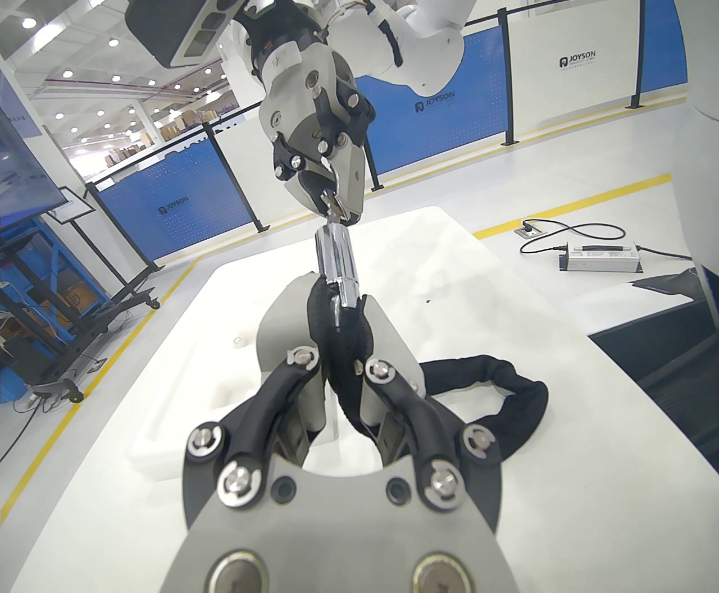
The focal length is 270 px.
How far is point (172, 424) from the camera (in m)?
0.273
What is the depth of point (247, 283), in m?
0.587
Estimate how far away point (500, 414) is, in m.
0.219
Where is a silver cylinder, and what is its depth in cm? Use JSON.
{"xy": [335, 258], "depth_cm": 13.1}
